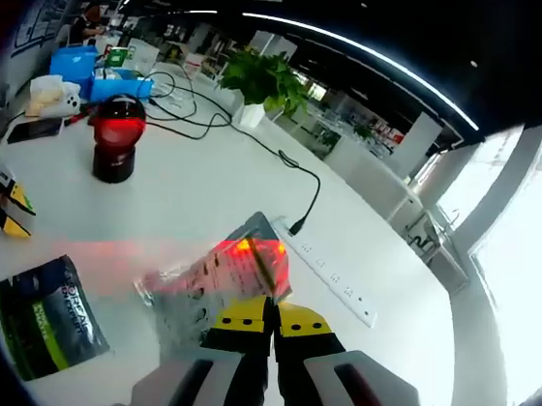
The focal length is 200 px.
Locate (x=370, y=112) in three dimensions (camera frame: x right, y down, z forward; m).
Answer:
(2.475, -2.280, 4.362)

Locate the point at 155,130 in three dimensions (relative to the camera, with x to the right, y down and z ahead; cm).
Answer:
(-29.7, -18.5, 44.0)

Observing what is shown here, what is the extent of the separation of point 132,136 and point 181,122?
1.068ft

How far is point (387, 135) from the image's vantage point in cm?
435.3

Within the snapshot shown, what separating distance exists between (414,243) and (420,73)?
9.366ft

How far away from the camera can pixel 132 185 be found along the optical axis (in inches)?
11.18

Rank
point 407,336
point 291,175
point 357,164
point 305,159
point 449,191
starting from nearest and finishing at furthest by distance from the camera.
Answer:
point 407,336 < point 291,175 < point 305,159 < point 357,164 < point 449,191

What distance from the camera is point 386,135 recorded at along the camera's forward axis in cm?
435.9

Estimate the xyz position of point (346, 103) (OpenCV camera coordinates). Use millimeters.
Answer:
(1892, -2534, 4542)

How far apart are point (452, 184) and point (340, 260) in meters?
3.84

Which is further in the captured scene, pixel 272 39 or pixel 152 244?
pixel 272 39

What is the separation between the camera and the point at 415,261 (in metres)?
0.66

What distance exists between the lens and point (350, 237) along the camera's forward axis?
0.52 meters

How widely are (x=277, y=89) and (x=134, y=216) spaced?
59.7cm

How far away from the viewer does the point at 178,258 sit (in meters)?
0.24

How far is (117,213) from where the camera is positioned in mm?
234

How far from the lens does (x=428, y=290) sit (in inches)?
20.77

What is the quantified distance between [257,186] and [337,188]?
1.277ft

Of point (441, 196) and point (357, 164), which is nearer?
point (357, 164)

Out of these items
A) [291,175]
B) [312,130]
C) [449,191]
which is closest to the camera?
[291,175]

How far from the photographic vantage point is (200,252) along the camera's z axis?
0.886ft

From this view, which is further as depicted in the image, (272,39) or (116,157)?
(272,39)

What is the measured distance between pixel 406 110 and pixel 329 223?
5.17 m
